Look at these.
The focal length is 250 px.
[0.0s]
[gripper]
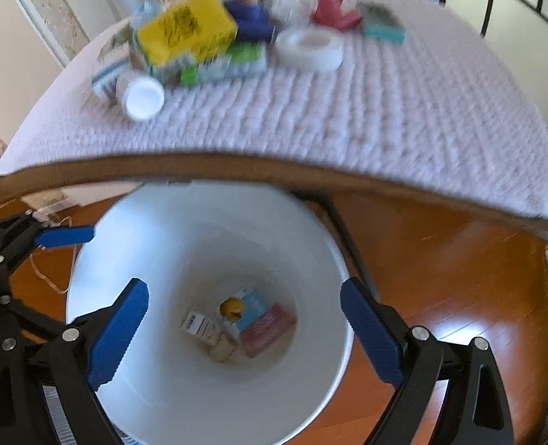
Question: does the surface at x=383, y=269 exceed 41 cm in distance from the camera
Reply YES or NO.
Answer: YES.

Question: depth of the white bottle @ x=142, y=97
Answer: 14.4 cm.

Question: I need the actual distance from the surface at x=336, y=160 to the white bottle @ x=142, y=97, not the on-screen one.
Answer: 13.6 cm.

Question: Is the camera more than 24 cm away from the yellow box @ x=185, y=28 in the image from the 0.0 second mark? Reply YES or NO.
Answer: NO.

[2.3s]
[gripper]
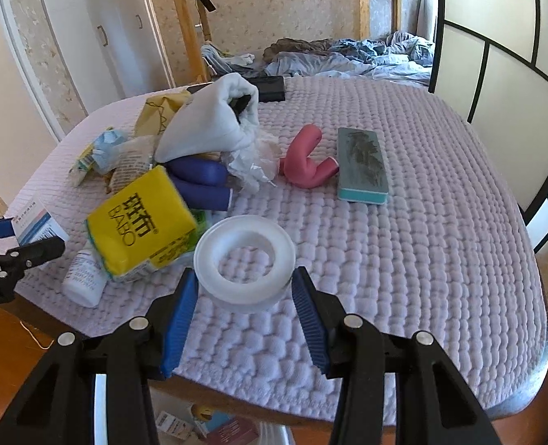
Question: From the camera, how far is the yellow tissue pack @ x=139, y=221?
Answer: 16.4 cm.

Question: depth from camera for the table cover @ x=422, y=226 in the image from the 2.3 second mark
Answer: 19.4 cm.

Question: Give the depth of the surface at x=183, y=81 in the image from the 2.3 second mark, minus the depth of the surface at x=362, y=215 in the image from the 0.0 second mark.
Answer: 147.3 cm.

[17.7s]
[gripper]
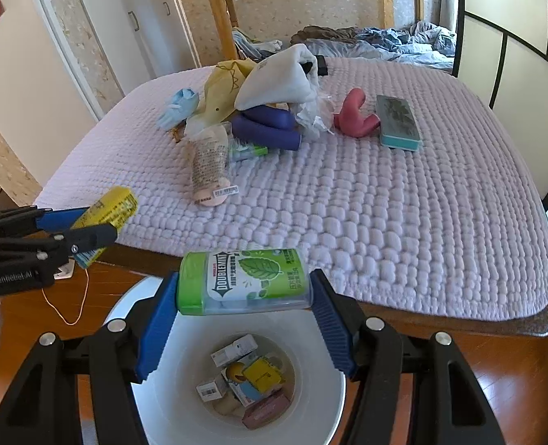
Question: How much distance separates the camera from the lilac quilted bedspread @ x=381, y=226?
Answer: 19.6 cm.

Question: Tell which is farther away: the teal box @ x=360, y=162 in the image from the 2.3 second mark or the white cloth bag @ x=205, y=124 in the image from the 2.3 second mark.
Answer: The teal box.

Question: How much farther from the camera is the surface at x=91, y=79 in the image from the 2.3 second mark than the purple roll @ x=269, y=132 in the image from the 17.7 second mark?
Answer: 59.5 cm.

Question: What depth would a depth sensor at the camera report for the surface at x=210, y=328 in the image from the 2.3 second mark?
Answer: 15.7 cm.

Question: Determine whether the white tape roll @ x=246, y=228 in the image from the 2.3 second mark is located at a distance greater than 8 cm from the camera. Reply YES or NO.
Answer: YES.

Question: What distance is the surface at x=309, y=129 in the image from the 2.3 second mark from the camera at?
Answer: 21.6 cm.

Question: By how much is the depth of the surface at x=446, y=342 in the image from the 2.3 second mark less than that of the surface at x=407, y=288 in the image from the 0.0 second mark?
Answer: 72.7 cm.

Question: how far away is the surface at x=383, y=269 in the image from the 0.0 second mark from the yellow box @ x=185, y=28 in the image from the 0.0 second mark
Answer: 96.5 cm.

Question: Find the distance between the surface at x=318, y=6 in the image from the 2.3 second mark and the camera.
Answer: 213.4 cm.

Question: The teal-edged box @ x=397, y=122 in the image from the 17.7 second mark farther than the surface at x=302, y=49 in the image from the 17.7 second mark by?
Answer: 3.8 cm.

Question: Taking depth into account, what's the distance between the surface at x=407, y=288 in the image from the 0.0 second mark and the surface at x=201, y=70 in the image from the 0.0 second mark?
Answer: 97.9 cm.

